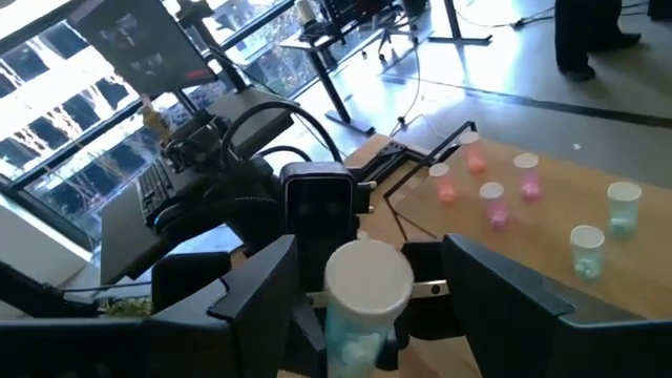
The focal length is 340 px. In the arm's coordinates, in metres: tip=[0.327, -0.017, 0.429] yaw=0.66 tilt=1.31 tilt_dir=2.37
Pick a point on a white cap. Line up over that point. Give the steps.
White cap: at (368, 275)
Going straight down, the gripper lands at: (375, 247)
Error right in the image ≈ -0.002 m
Error up in the image ≈ -0.014 m
Image right, in the arm's axes = (cos(yaw), sin(yaw)) = (cos(0.66), sin(0.66)) = (0.790, 0.613)
Image up, in the arm's axes = (-sin(yaw), cos(yaw)) = (-0.613, 0.790)
Move = error right × image right + error up × image up = -0.002 × (0.790, 0.613) + (-0.014) × (-0.613, 0.790) = (0.007, -0.012) m
Target = tip + move = (0.327, -0.017) + (0.007, -0.012) = (0.334, -0.029) m
Distance to move = √(0.007² + (-0.012)²) = 0.014 m
Already lined up (within 0.02 m)? 0.014 < 0.02, so yes
